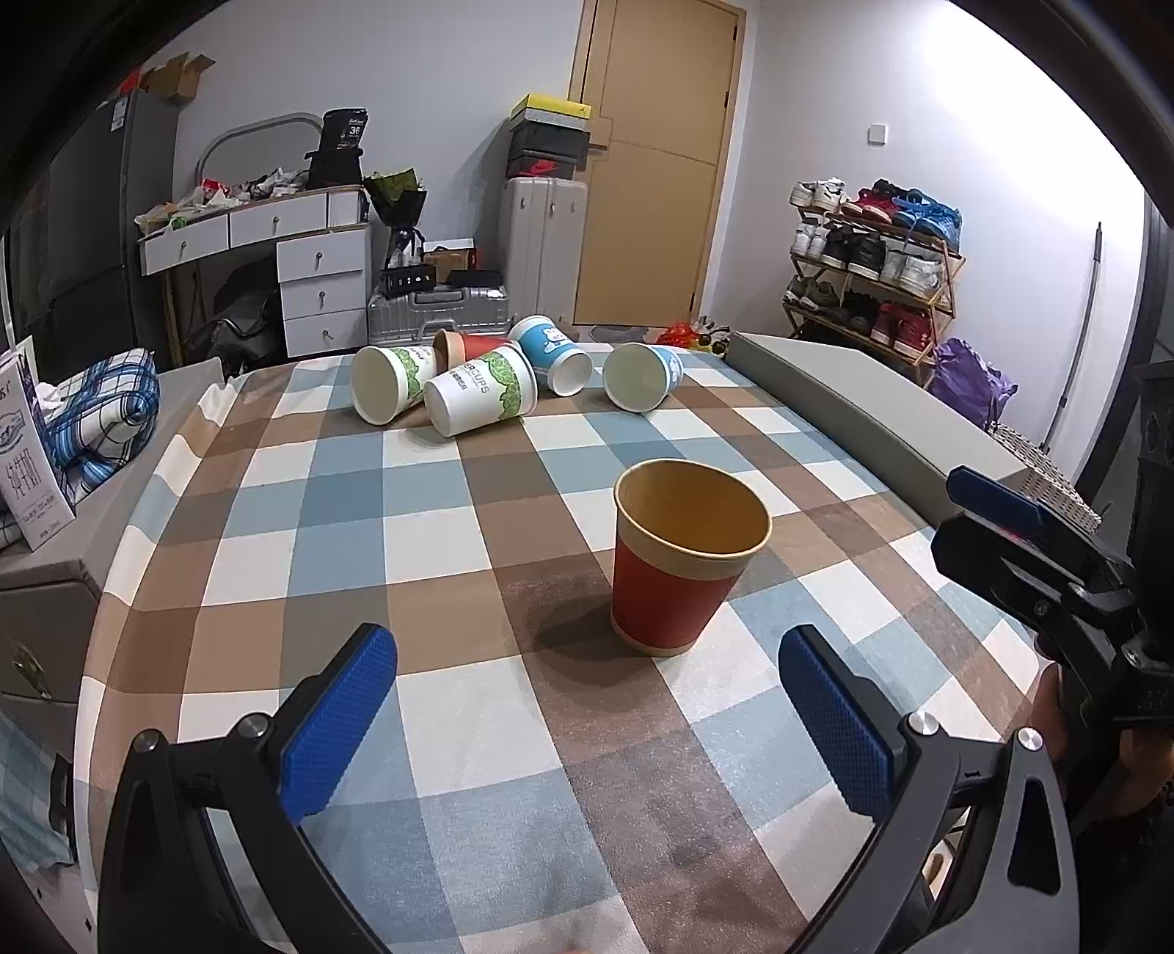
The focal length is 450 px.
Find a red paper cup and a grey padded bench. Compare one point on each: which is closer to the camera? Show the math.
Red paper cup: at (677, 558), depth ≈ 17.1 cm
Grey padded bench: at (865, 409), depth ≈ 44.4 cm
Depths: 17.1 < 44.4
Closer: red paper cup
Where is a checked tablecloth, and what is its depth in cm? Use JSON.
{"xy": [410, 527], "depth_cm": 27.7}
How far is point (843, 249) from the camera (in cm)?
117.3
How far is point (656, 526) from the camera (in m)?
0.231
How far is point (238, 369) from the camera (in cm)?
133.2
